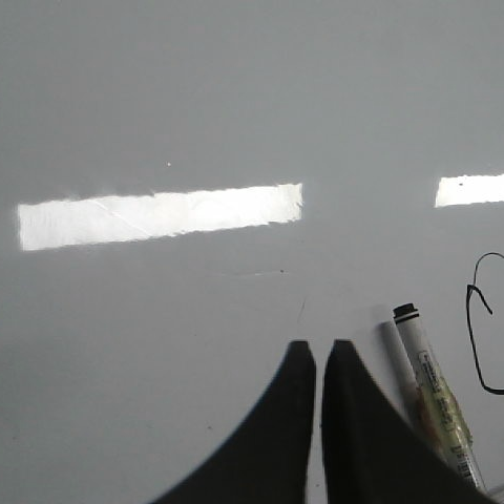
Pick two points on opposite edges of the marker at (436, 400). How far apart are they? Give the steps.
True size ≈ 2.0 cm
Opposite edges: (419, 408), (451, 395)
Apparent size = √((451 - 419)² + (408 - 395)²) = 35 px
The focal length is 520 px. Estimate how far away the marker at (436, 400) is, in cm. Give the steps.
Distance = focal length × true size / apparent size = 520 × 2.0 / 35 = 29.7 cm
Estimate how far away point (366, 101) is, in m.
0.380
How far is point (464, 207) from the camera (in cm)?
39.6
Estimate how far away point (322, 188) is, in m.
0.328
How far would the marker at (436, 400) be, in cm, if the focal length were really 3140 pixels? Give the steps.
Distance = focal length × true size / apparent size = 3140 × 2.0 / 35 = 179.4 cm
